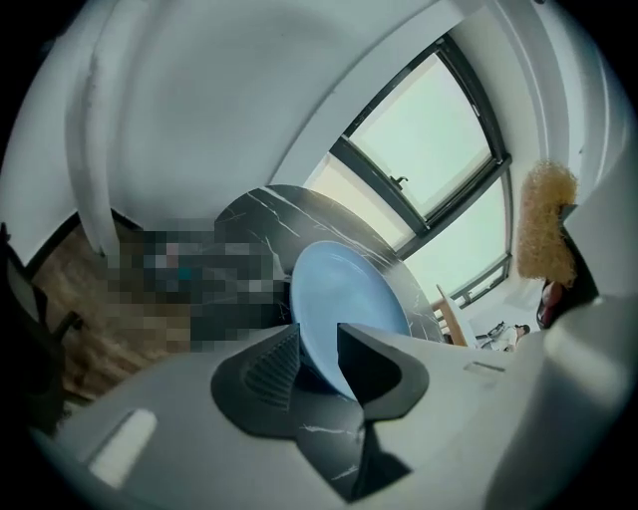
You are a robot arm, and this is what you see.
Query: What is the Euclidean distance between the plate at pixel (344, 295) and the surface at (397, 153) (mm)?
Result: 853 millimeters
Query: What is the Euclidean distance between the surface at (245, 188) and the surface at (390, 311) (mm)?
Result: 549 millimeters
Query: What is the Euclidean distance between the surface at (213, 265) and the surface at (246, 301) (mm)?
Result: 52 millimeters
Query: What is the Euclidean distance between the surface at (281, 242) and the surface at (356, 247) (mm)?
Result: 241 millimeters
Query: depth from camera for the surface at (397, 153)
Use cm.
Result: 68.6 centimeters
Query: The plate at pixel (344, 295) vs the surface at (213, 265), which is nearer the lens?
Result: the surface at (213, 265)
